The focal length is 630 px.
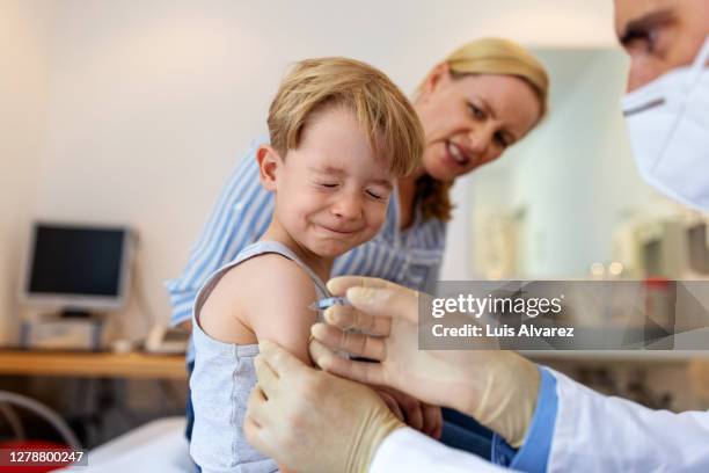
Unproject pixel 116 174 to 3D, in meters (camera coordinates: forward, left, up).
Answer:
(1.57, 0.59, 0.15)

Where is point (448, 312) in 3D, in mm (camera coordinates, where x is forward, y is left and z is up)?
(494, -74, -59)

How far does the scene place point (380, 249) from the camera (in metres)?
0.75

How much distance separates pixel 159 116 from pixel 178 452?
749mm

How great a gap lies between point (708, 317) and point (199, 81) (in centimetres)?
103

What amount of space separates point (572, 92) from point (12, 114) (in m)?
1.36

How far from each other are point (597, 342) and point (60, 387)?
6.36 ft

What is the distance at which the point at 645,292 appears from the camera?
0.67m

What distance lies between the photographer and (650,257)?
241cm

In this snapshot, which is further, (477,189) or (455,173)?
(477,189)

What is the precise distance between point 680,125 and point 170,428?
1.10m

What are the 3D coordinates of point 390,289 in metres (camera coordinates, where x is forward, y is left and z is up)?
(0.47, -0.03, -0.04)

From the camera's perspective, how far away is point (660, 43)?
0.51 m

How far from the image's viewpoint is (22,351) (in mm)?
1680

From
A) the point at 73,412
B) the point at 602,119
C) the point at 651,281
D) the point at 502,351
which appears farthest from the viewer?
the point at 73,412

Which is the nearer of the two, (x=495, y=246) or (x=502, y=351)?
(x=502, y=351)

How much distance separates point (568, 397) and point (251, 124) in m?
0.62

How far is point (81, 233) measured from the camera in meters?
2.03

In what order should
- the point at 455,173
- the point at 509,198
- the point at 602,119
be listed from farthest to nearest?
the point at 509,198
the point at 602,119
the point at 455,173

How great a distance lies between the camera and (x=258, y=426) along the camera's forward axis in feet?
1.65

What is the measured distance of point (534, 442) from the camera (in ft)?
1.61

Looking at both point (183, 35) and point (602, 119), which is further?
point (602, 119)

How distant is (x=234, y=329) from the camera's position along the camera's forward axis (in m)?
0.54
